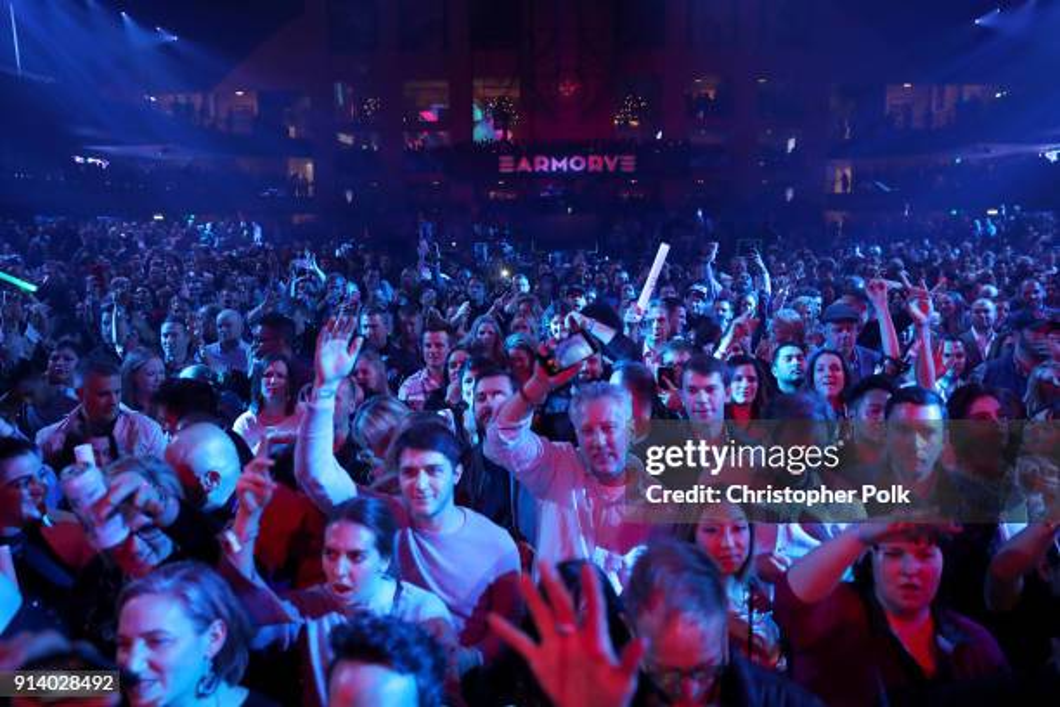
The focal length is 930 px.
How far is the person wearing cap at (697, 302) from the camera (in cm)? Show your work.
Endpoints: (697, 282), (697, 317)
Real span ≈ 34.7 cm
Span in pixels = 317 - 282 = 35 px
Distance from the camera = focal length * real span / span in pixels = 930 * 34.7 / 35 = 922.0 cm
